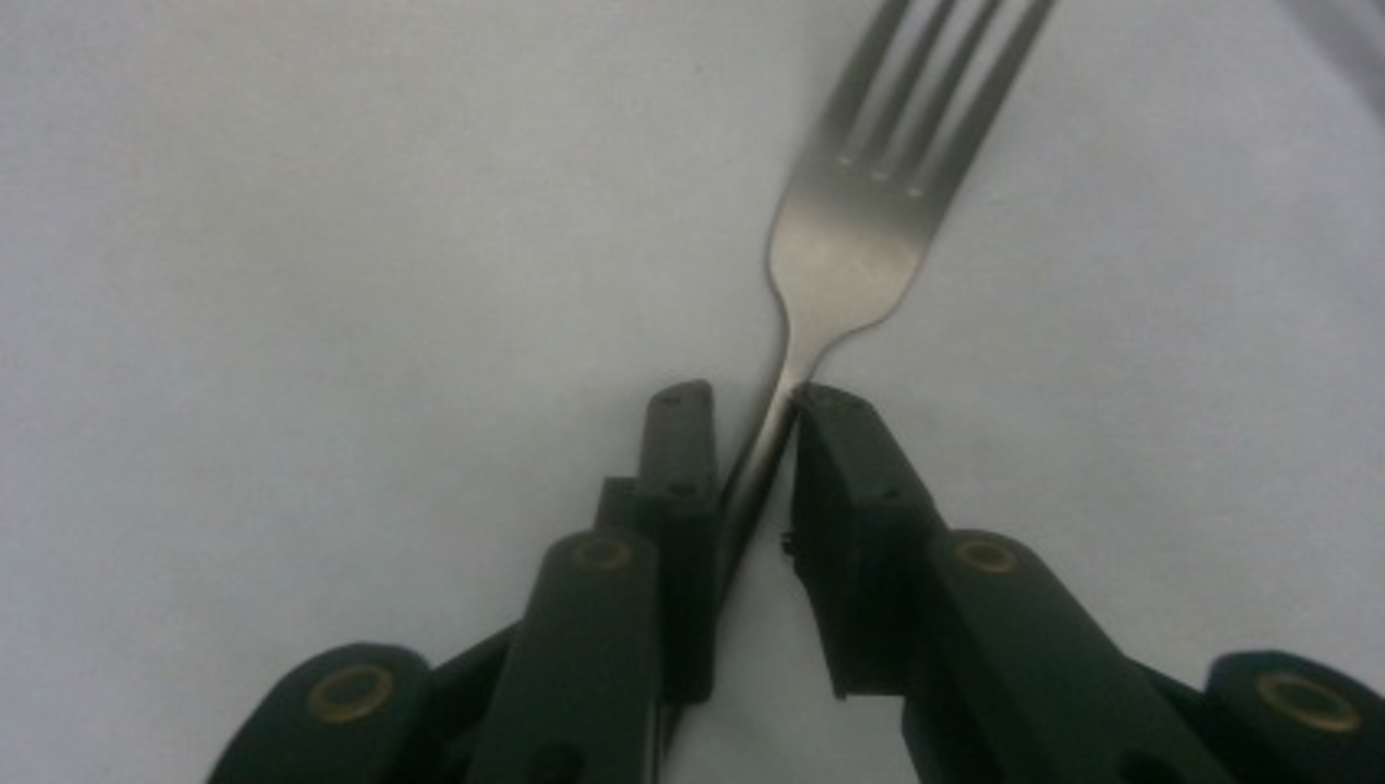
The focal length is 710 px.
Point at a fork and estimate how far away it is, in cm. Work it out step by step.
Pixel: (886, 155)
Endpoints: (773, 240), (895, 302)
Apparent span = sqrt((895 - 773)^2 + (302 - 240)^2) = 137 px
True span ≈ 2.1 cm
Distance from the camera = focal length * true span / apparent span = 710 * 2.1 / 137 = 10.9 cm
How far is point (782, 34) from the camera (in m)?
0.110
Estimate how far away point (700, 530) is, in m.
0.071
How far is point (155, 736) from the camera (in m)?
0.109
